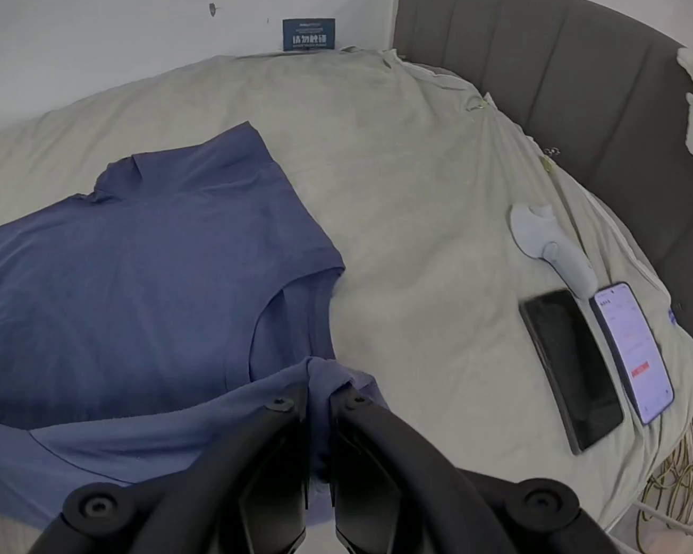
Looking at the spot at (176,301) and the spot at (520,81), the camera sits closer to the spot at (176,301).
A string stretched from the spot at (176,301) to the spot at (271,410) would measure 19 centimeters.
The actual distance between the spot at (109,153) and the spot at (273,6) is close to 74 centimeters.
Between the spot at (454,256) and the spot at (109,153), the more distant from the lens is the spot at (109,153).
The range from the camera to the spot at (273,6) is 66 centimeters.
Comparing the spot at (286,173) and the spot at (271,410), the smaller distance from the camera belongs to the spot at (271,410).
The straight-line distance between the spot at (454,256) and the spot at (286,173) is 21 centimeters.
